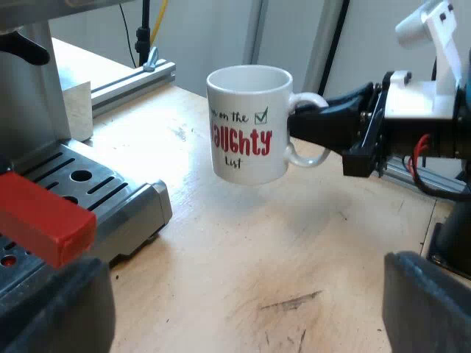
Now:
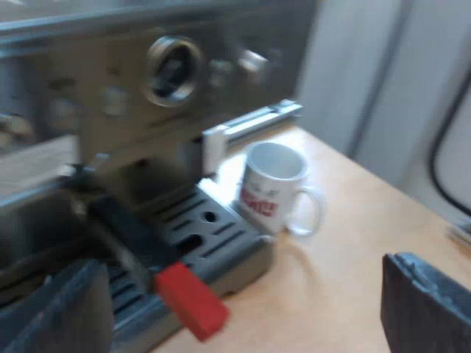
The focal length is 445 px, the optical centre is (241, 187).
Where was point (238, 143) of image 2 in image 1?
[109, 110]
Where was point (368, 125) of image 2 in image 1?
hidden
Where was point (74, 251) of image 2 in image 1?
out of view
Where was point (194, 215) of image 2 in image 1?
[61, 177]
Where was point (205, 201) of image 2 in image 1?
[74, 159]
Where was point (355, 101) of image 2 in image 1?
hidden
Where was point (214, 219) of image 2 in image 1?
[88, 177]
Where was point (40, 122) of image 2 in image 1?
out of view
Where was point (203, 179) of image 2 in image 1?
[71, 141]
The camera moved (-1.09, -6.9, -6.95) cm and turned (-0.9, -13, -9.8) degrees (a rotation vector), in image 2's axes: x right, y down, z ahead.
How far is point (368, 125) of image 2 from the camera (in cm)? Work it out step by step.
Same point in image 1: hidden, so can't triangulate
Estimated depth: about 147.2 cm
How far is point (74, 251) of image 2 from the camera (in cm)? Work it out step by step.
Same point in image 1: out of view, so can't triangulate
Estimated depth: about 44.2 cm
